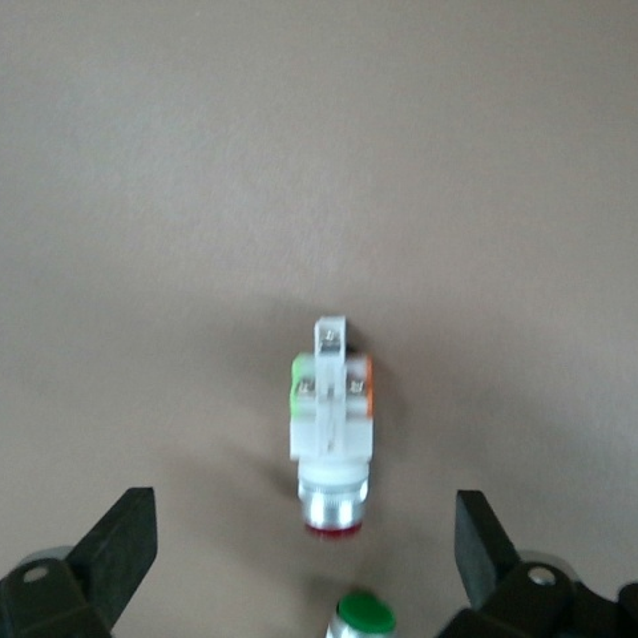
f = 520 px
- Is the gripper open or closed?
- It is open
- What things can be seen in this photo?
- A white push-button switch with a red end, part of another with a green top, and two black gripper fingers are on or above a plain beige-grey surface.
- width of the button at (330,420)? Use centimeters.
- Around 3.1 centimeters, I'd say.
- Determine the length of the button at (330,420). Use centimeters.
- It's 8.4 centimeters long.
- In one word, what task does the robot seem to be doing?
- Grasping
